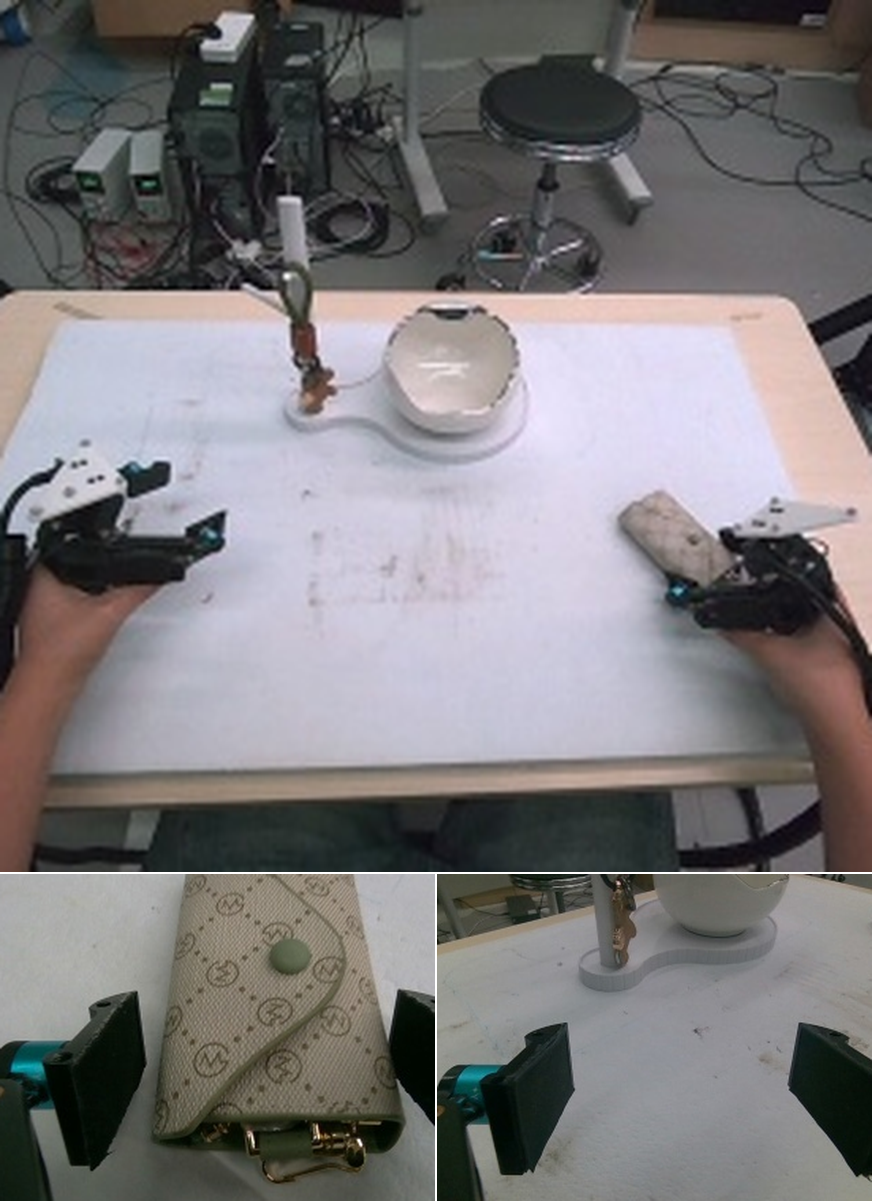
### How far is point [32, 892] from where the picture was taken?
14 centimeters.

### How far is the beige key pouch at [275, 1007] from where the picture was taken?
8 centimeters.

### For this image, is point [159, 1117] less than 5 centimeters away from the camera?
Nope.

### How far away from the viewer does point [81, 954] sit?
12 centimeters.

### Along the viewing direction, how far away is point [396, 887]?
14 centimeters.

### Give the depth of point [302, 1102] relative to the camera.
7 centimeters.

